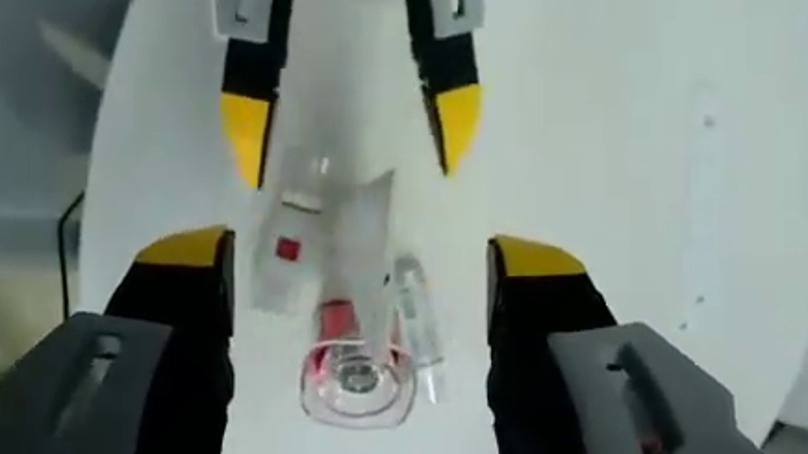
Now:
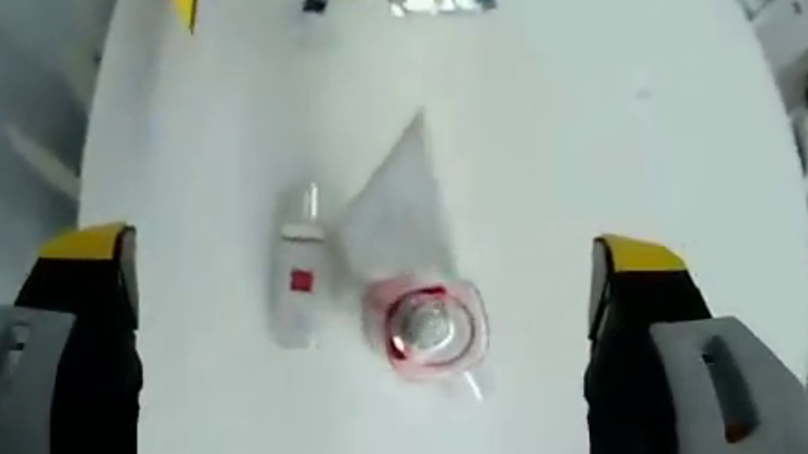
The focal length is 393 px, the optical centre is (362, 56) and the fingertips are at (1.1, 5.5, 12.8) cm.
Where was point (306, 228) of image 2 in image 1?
[305, 198]
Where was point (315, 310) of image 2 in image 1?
[297, 279]
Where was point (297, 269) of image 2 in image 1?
[285, 238]
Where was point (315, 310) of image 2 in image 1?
[297, 279]
